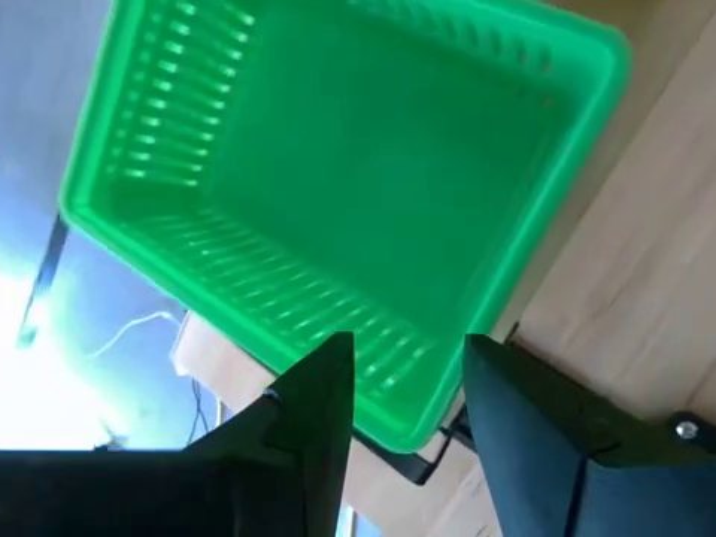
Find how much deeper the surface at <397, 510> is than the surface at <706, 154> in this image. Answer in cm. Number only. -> 7.6
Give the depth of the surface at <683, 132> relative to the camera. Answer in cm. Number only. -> 27.7
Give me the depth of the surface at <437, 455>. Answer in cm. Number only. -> 33.1
